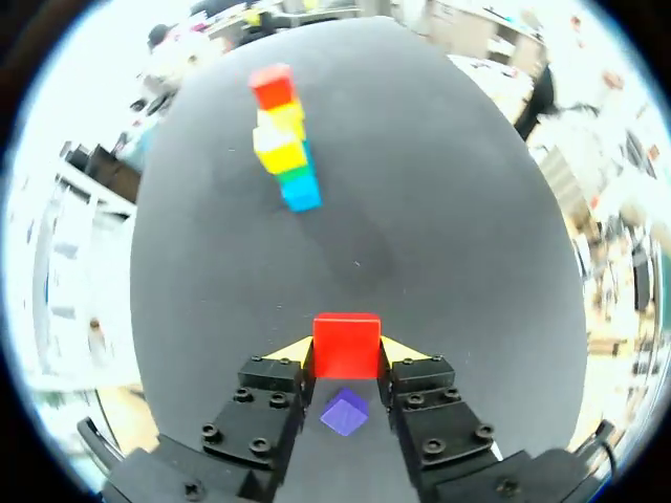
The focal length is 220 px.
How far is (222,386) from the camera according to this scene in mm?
190

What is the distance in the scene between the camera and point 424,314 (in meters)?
0.19

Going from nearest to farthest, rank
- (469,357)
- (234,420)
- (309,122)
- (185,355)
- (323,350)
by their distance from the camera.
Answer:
(234,420), (323,350), (469,357), (185,355), (309,122)

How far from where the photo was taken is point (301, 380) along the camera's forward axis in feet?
0.27

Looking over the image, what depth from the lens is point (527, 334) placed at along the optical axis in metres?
0.17

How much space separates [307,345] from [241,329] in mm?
139

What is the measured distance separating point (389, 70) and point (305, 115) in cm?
18.8

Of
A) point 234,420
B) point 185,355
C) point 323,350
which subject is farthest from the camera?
point 185,355

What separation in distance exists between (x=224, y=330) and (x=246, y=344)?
0.101 ft

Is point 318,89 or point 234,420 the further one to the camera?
point 318,89

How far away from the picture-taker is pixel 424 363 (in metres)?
0.08

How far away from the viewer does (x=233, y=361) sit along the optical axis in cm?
19.6

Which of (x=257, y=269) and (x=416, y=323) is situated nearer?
(x=416, y=323)

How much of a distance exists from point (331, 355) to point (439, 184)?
0.680ft

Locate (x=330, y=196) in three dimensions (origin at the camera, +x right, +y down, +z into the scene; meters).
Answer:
(-0.016, -0.064, 0.228)

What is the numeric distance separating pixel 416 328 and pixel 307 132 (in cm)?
26.4

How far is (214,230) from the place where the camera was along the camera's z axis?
232 millimetres

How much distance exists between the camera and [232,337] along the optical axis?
20.2 cm

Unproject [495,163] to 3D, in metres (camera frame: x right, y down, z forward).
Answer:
(0.196, -0.122, 0.222)

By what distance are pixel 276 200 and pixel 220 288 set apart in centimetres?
11.7

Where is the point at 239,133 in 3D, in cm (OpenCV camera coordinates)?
(-16.0, -18.6, 26.8)

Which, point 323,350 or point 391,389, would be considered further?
point 323,350

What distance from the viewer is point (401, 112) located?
0.25 metres
